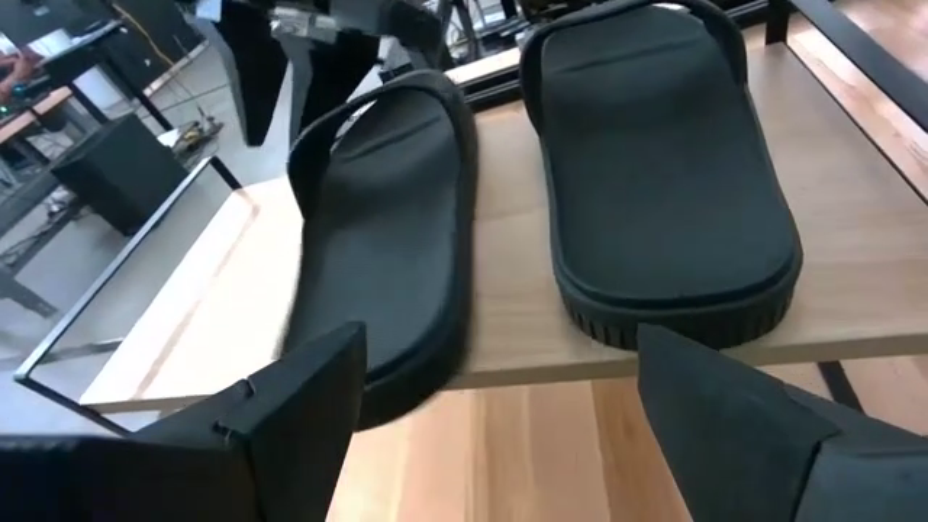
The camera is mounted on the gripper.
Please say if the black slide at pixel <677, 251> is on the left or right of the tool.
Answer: Right
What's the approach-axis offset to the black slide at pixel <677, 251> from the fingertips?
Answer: 5.4 centimetres
